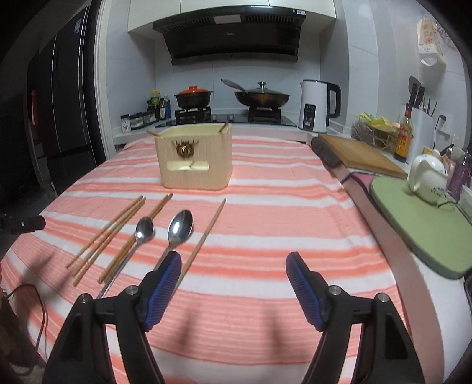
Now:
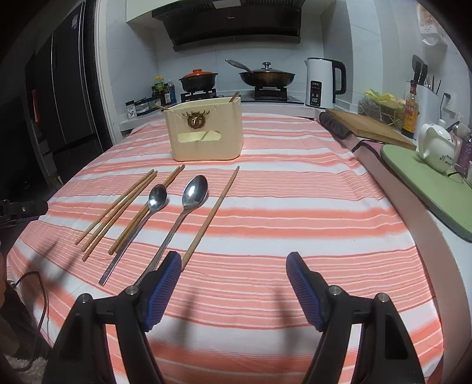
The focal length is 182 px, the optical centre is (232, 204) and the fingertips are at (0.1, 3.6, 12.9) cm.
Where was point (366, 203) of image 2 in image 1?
[349, 241]
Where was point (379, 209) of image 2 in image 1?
[362, 248]
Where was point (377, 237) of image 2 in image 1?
[357, 277]
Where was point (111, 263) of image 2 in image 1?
[101, 292]
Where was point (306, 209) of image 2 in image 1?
[288, 249]
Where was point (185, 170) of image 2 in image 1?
[173, 200]
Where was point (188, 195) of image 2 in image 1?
[173, 232]
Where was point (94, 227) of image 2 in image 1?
[84, 252]
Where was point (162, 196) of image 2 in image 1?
[148, 229]
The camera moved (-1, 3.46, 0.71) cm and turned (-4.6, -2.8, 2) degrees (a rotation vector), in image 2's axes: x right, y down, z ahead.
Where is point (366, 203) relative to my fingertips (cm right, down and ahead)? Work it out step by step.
In image 1: (349, 241)
Lens distortion: too large to triangulate
Estimated depth ~ 23.1 cm
Right of the camera ~ 21.2 cm
Down from the camera ~ -0.1 cm
Offset = (right, down, depth) - fingertips = (21.2, -0.1, 23.1) - (0.1, 3.6, 12.9) = (21.1, -3.7, 10.2) cm
Is that point where the fingertips would close? no
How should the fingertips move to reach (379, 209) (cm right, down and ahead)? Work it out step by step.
In image 1: (362, 248)
Lens distortion: too large to triangulate
Estimated depth ~ 21.3 cm
Right of the camera ~ 22.8 cm
Down from the camera ~ 0.9 cm
Offset = (right, down, depth) - fingertips = (22.8, 0.9, 21.3) - (0.1, 3.6, 12.9) = (22.7, -2.7, 8.4) cm
Is that point where the fingertips would close? no
